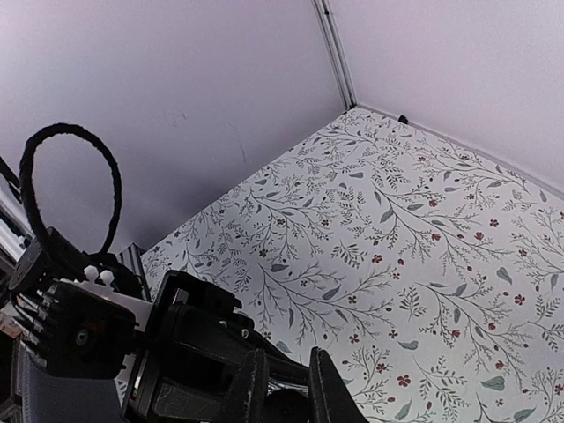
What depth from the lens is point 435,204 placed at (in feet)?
1.598

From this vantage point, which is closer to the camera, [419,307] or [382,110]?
[419,307]

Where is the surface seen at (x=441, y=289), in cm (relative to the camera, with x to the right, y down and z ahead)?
(22.9, 11.4, 38.2)

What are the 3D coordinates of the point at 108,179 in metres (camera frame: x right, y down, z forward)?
(-0.402, -0.071, 0.611)

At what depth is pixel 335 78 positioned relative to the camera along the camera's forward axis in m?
0.797

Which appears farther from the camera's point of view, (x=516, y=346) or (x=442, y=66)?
(x=442, y=66)

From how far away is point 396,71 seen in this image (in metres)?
0.624

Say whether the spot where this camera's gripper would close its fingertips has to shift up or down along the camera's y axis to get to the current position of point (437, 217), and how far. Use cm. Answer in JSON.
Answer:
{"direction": "up", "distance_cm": 4.0}

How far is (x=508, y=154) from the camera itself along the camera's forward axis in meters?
0.482

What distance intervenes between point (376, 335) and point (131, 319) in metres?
0.347

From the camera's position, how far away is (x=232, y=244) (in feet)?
1.946

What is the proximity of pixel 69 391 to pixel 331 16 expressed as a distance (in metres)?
1.089

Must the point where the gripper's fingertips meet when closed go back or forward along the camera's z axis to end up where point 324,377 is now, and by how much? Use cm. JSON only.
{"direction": "back", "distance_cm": 2.0}

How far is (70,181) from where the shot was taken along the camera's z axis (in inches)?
22.05

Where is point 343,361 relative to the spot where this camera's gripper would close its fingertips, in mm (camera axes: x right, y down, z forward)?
(80, 152, 272)

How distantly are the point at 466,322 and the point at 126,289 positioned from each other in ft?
1.348

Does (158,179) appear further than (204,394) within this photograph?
Yes

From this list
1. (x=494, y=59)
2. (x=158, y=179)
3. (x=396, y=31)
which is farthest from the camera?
(x=158, y=179)

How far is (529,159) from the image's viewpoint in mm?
441

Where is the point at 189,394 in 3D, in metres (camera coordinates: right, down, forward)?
(-0.045, 0.089, 0.121)

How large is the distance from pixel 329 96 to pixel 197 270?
0.591 metres

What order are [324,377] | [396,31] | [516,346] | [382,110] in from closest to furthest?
[324,377], [516,346], [396,31], [382,110]

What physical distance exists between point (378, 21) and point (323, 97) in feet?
0.942

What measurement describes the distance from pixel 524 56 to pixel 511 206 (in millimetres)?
258

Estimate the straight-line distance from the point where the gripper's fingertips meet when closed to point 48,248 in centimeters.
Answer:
11.3

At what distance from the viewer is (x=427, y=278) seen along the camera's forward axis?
40.2 cm

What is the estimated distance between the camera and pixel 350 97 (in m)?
0.831
